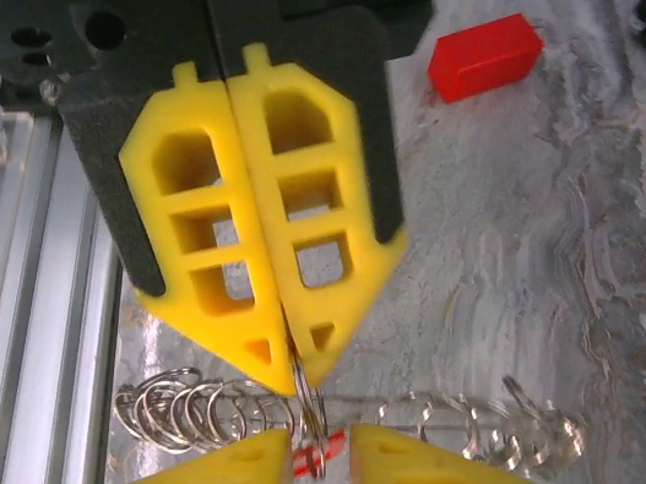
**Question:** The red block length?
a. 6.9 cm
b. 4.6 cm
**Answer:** a. 6.9 cm

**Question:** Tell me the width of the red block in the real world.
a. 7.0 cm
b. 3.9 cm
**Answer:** b. 3.9 cm

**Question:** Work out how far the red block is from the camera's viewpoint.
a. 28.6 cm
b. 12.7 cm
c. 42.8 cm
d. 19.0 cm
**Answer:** a. 28.6 cm

